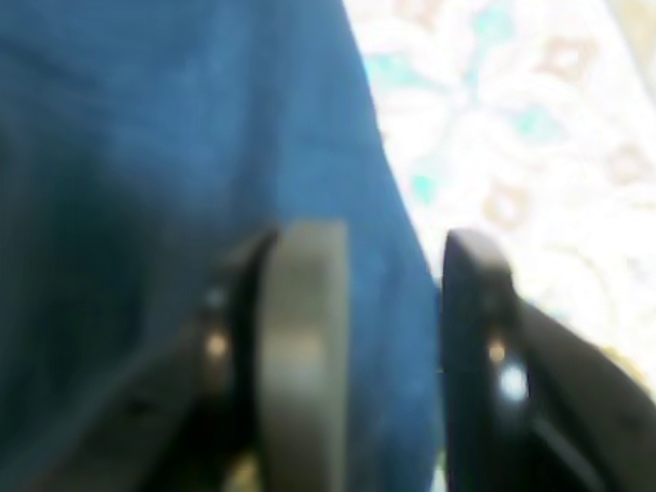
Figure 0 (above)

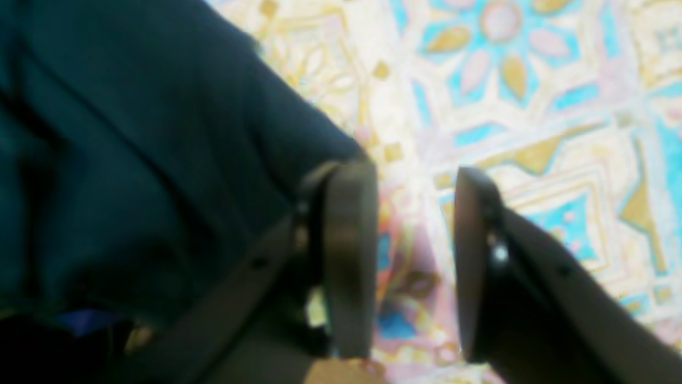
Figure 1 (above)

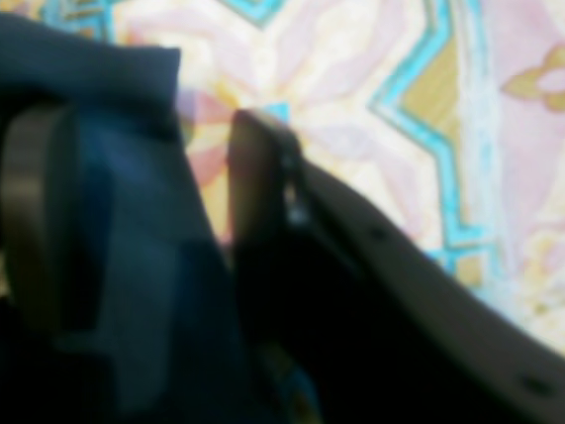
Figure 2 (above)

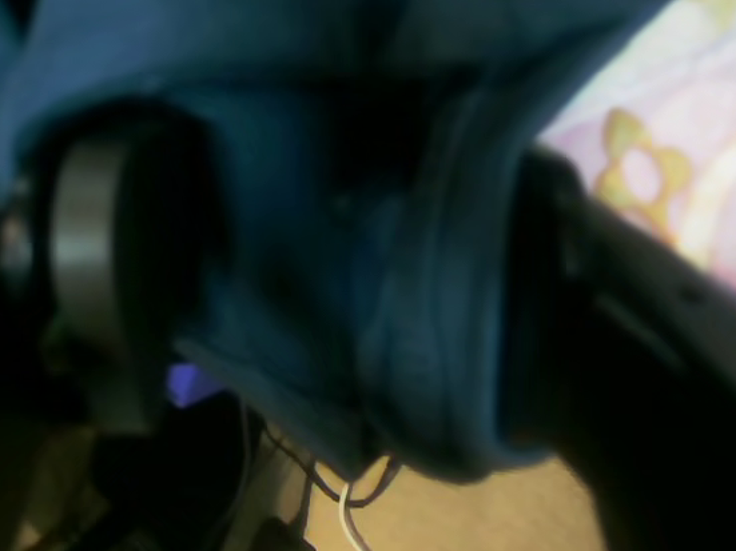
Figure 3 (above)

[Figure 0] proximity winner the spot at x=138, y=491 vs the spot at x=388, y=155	The spot at x=138, y=491.
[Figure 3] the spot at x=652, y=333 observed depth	74 mm.
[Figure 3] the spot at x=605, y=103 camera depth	108 mm.
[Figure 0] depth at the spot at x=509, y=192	224 mm.
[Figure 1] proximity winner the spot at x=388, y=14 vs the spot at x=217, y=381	The spot at x=217, y=381.
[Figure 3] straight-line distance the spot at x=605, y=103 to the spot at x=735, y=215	25 mm.
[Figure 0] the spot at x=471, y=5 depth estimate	238 mm.
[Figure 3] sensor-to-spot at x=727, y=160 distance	110 mm.
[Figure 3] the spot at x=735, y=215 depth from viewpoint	111 mm.
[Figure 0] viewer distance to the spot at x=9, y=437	193 mm.
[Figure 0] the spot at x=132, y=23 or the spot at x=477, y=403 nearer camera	The spot at x=477, y=403.
